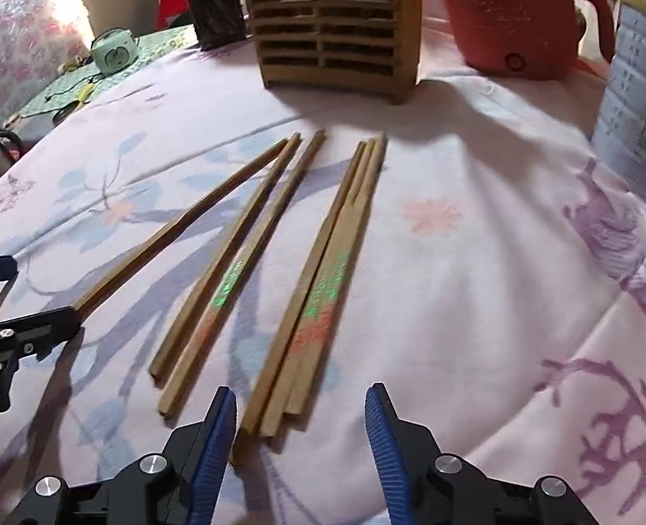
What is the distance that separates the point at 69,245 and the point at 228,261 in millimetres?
127

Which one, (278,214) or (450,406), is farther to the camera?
(278,214)

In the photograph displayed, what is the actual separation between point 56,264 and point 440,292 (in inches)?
9.19

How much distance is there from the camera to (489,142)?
244 millimetres

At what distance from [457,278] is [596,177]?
0.173 m

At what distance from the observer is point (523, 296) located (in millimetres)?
155

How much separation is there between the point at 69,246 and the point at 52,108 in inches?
70.92

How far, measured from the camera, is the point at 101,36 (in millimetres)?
1257

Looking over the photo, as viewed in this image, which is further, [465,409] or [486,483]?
[465,409]

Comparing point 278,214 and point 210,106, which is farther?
point 210,106

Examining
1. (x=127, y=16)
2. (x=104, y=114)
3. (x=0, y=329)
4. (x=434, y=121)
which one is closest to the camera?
(x=0, y=329)

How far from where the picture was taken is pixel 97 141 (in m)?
0.309

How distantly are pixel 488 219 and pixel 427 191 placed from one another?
0.040 m

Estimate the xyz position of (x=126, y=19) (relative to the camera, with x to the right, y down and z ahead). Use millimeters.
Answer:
(-1493, -2000, 2096)

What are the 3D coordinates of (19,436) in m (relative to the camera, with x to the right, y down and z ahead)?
(-0.151, 0.082, 0.117)

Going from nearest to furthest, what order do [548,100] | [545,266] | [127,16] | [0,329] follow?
[0,329] → [545,266] → [548,100] → [127,16]

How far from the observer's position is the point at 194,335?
154mm

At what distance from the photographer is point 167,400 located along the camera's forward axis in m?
0.131

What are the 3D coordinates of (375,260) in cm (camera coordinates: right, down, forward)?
(2.5, -0.1, 17.5)

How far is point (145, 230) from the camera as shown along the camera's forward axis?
205mm

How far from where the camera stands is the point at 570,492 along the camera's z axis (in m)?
0.058

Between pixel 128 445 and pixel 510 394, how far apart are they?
0.158 m

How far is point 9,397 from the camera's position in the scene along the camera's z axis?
0.315ft
